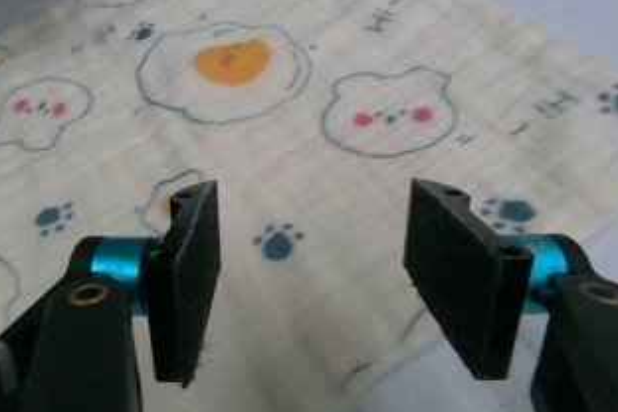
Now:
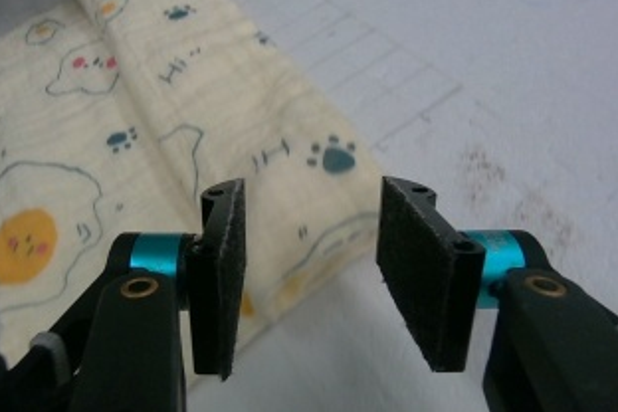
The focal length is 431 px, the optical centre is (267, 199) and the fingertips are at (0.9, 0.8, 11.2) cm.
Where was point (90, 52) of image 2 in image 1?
[37, 93]
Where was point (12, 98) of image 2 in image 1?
out of view
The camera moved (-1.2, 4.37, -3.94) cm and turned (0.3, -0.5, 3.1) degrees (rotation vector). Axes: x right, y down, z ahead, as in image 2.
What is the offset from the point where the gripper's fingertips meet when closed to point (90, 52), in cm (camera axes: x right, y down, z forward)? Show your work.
Same point in image 1: (37, 93)
Lens distortion: small
Without the rotation = (37, 93) rotated by (-0.3, 0.5, -3.1) degrees = (37, 108)
Disparity in y = 108 - 52 = 56 px
Pixels from centre = 108 - 199 = -91 px
Depth = (focal length * move down - pixels from centre * move ahead) / disparity = (431 * 4.37 - (-91) * (-3.94)) / 56 = (1883.47 - 358.54) / 56 = 1524.93 / 56 = 27.2 cm
Right of the camera ~ -11.3 cm
Down from the camera ~ -9.3 cm
From the fingertips = (right, down, depth) - fingertips = (-11.3, -9.3, 27.2) - (0.9, 0.8, 11.2) = (-12.2, -10.1, 16.0) cm
Between the fingers? no
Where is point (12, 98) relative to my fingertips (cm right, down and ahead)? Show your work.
Same point in image 1: out of view, so can't triangulate
Depth by eye ~ 25.9 cm
Right of the camera ~ -15.5 cm
Down from the camera ~ -6.1 cm
From the fingertips = (right, down, depth) - fingertips = (-15.5, -6.1, 25.9) - (0.9, 0.8, 11.2) = (-16.4, -6.9, 14.7) cm
Between the fingers? no
